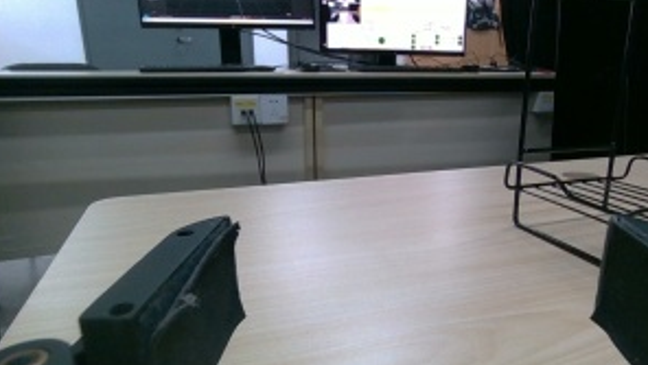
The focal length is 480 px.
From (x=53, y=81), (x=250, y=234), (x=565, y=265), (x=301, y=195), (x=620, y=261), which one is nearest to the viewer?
(x=620, y=261)

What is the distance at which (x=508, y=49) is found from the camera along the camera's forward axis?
5.686 feet

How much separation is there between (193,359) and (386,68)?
1435 mm

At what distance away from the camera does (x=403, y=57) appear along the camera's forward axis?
1.557 meters

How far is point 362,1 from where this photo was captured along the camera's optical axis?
132.7 centimetres

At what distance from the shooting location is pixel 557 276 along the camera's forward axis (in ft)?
0.969

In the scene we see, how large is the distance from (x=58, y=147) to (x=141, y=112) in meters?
0.224

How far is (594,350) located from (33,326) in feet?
0.944

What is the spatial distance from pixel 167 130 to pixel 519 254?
122.2 cm

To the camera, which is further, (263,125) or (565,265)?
(263,125)

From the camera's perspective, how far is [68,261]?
1.133 ft

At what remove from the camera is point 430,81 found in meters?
1.410

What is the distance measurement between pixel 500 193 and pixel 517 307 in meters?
0.250

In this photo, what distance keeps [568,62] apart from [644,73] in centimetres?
24.7

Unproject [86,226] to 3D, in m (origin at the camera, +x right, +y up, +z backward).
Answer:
(-0.197, -0.037, -0.416)

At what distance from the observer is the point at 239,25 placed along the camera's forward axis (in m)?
1.297

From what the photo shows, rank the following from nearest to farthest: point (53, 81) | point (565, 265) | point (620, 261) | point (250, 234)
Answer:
point (620, 261), point (565, 265), point (250, 234), point (53, 81)

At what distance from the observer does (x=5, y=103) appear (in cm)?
123.5

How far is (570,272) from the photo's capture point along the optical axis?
30.2 centimetres

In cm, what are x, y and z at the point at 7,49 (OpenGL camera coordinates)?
(-127.1, 53.6, -208.3)

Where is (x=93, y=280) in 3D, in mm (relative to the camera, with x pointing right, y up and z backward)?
(-146, -63, -313)

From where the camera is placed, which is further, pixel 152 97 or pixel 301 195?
pixel 152 97

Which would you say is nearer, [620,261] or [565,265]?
[620,261]
